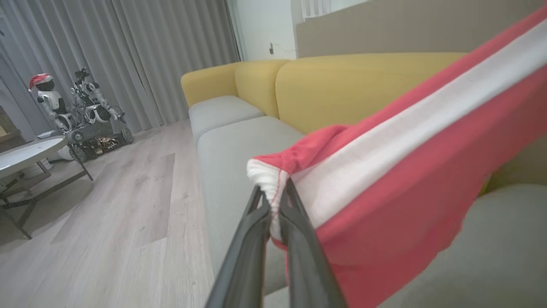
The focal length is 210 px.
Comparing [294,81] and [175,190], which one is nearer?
[294,81]

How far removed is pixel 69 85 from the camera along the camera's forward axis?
2.619 meters

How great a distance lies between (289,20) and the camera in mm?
1562

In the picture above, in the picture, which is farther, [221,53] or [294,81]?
[221,53]

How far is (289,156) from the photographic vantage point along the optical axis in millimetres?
101

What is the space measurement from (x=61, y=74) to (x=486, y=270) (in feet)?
13.150

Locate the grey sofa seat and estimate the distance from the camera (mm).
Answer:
[239, 145], 1035 mm

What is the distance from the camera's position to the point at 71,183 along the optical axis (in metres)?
1.900

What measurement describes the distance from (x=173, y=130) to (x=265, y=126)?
2.151 meters

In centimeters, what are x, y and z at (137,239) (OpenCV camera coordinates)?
(-74.1, 41.2, 111.3)

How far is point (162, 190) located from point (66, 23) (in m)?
2.744

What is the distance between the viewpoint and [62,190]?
1.802m

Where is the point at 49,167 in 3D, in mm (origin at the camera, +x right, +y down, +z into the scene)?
(-2674, 46, 2360)

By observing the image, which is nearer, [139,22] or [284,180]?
[284,180]

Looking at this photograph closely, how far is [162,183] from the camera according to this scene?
1613mm

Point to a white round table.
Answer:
(26,151)

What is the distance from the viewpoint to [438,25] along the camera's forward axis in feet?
2.259

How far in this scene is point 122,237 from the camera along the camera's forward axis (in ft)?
3.735

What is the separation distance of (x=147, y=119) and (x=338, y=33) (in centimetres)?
306.3

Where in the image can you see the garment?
(410, 170)
